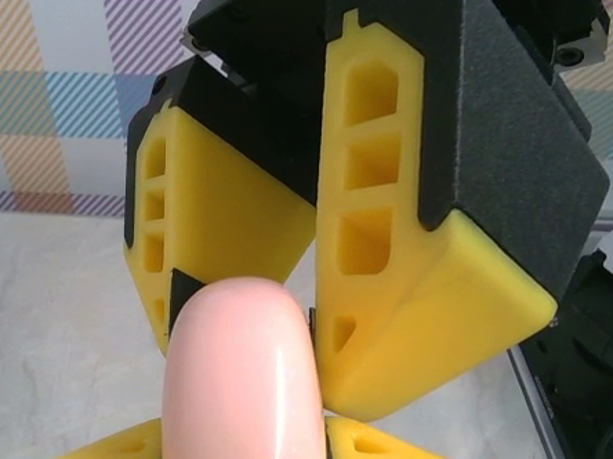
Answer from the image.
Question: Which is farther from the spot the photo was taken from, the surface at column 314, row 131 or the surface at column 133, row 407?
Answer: the surface at column 133, row 407

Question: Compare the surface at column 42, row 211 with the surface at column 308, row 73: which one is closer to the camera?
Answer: the surface at column 308, row 73

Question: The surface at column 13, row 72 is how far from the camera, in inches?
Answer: 25 inches

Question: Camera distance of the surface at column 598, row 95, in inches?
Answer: 27 inches

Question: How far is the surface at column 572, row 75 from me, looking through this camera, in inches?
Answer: 26 inches

